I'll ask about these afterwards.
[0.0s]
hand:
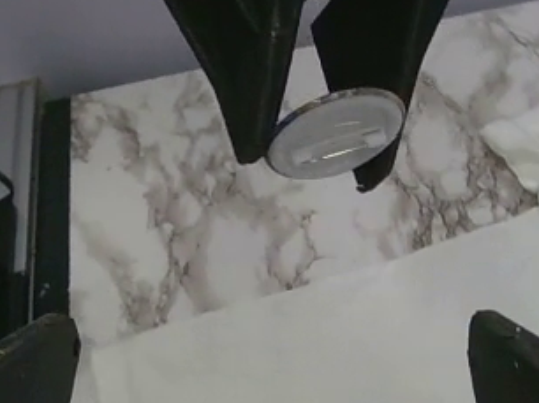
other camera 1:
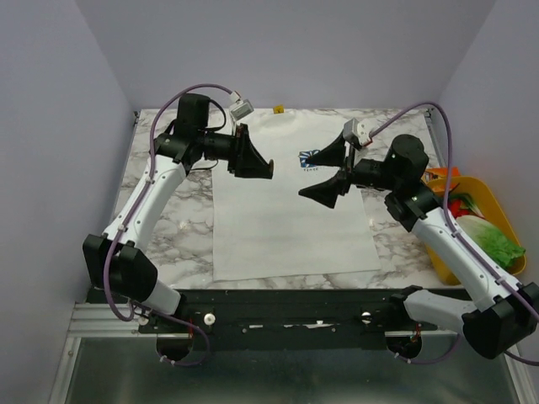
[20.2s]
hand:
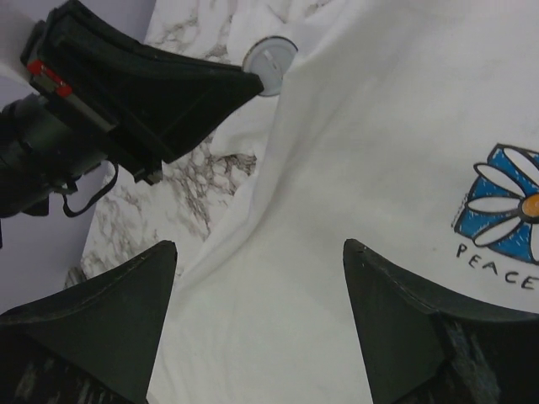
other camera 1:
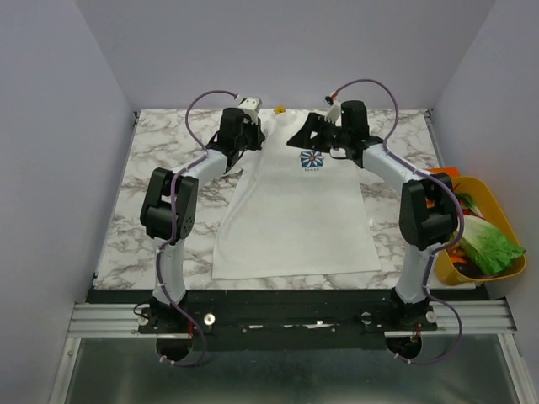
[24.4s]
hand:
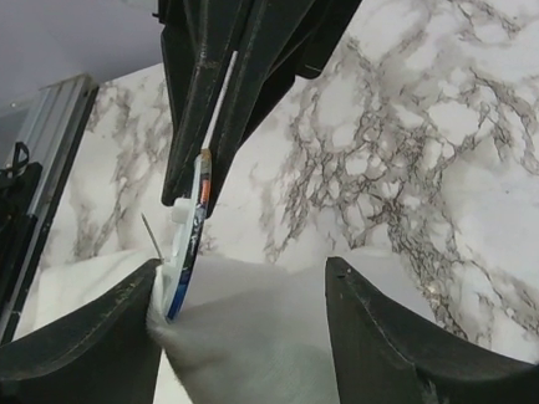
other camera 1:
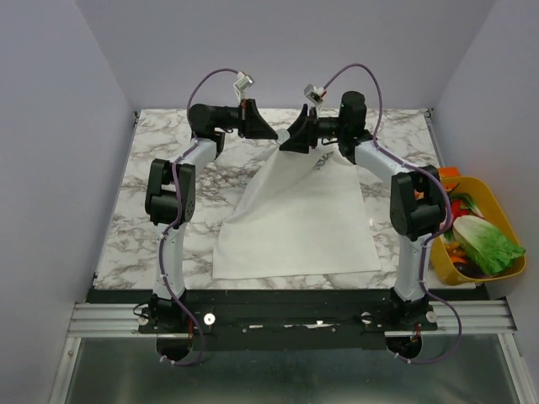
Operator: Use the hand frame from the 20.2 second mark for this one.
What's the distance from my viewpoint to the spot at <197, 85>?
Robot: Approx. 21.0 centimeters.
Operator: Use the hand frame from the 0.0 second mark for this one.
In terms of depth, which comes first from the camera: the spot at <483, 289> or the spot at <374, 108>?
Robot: The spot at <374, 108>.
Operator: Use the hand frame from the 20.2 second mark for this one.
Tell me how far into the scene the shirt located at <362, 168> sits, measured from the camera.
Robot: Approx. 29.0 centimeters.
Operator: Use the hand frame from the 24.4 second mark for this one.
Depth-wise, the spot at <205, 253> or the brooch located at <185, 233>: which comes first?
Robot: The brooch located at <185, 233>.
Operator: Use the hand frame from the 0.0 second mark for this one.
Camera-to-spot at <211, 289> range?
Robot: Approx. 57.4 centimeters.
